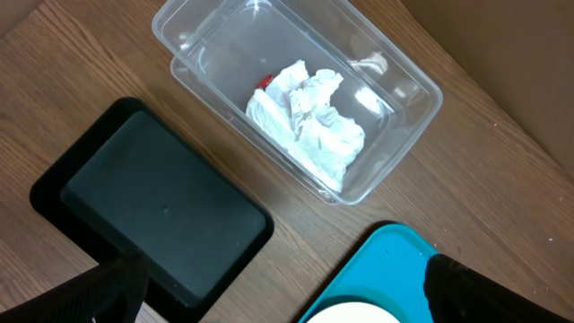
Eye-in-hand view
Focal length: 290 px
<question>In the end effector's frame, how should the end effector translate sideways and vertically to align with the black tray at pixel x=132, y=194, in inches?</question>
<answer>Shift 8.6 inches to the left and 5.7 inches down.</answer>
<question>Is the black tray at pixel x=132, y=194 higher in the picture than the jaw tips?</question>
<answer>Yes.</answer>
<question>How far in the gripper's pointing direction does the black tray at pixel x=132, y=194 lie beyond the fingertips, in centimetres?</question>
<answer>27.2 centimetres.</answer>
